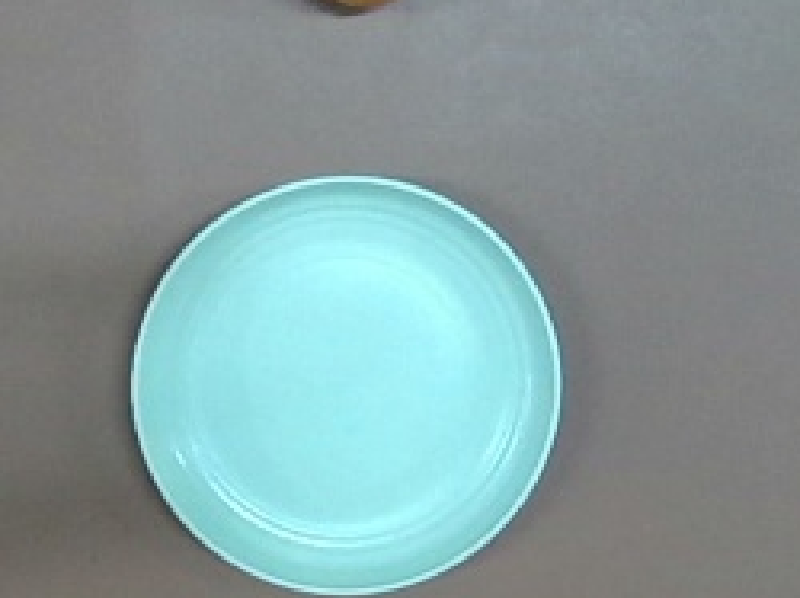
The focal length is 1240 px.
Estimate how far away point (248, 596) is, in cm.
62.3
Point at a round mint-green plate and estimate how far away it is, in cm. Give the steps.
Position in the image: (350, 350)
Edge pixels: (132, 385), (558, 385)
Span in pixels = 558 - 132 = 426 px
Physical span: about 19.9 cm
Depth = focal length * physical span / span in pixels = 1240 * 19.9 / 426 = 57.9 cm
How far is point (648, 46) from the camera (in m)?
0.556
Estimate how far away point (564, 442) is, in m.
0.603
